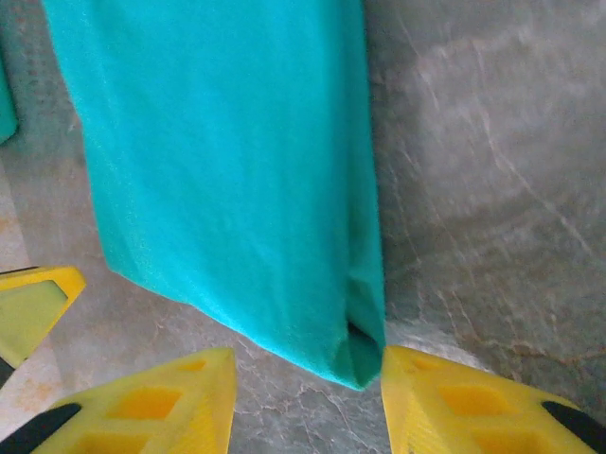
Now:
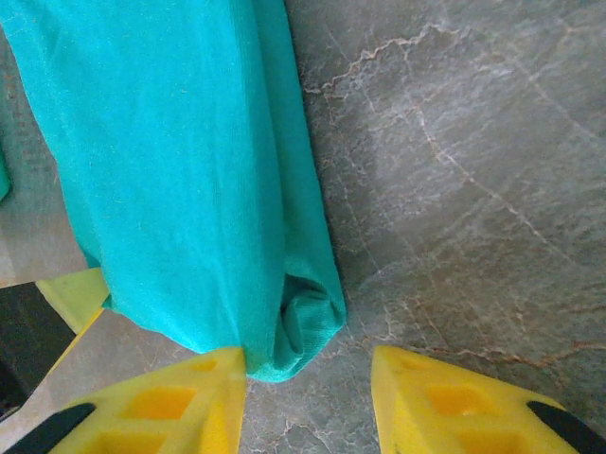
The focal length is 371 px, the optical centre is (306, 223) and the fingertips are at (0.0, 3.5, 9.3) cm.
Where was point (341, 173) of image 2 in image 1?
[393, 163]
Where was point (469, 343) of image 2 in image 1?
[498, 335]
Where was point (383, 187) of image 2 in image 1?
[435, 183]
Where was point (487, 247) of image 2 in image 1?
[532, 252]
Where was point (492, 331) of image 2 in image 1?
[524, 327]
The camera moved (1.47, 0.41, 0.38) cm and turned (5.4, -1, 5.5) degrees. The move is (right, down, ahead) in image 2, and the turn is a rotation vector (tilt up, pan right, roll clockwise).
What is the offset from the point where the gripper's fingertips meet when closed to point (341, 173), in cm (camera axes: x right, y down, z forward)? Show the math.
Match in image 1: (393, 163)
Lens distortion: small
With the camera's turn undone = (393, 163) rotated by (-5.4, 1, -5.5) degrees = (394, 190)
Disparity in x = 394 - 341 = 53 px
Pixels from centre = 394 - 306 = 88 px
Depth = (focal length * move right - pixels from centre * move ahead) / disparity = (371 * 1.47 - 88 * 0.38) / 53 = (545.37 - 33.44) / 53 = 511.93 / 53 = 9.7 cm
Right of the camera = (x - centre x) * depth / focal length = (341 - 306) * 9.7 / 371 = 0.9 cm
Down from the camera = (y - centre y) * depth / focal length = (173 - 223) * 9.7 / 371 = -1.3 cm
From the fingertips = (right, down, depth) - fingertips = (0.9, -1.3, 9.7) - (0.0, 3.5, 9.3) = (0.9, -4.8, 0.4) cm
Between the fingers? no
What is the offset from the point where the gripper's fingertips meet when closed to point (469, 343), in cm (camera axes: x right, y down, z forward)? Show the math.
Match in image 1: (498, 335)
Lens distortion: small
With the camera's turn undone = (498, 335) rotated by (-5.4, 1, -5.5) degrees = (525, 355)
Disparity in x = 525 - 469 = 56 px
Pixels from centre = 525 - 306 = 219 px
Depth = (focal length * move right - pixels from centre * move ahead) / disparity = (371 * 1.47 - 219 * 0.38) / 56 = (545.37 - 83.22) / 56 = 462.15 / 56 = 8.3 cm
Right of the camera = (x - centre x) * depth / focal length = (469 - 306) * 8.3 / 371 = 3.6 cm
Down from the camera = (y - centre y) * depth / focal length = (343 - 223) * 8.3 / 371 = 2.7 cm
From the fingertips = (right, down, depth) - fingertips = (3.6, 2.7, 8.3) - (0.0, 3.5, 9.3) = (3.6, -0.8, -1.0) cm
Between the fingers? maybe
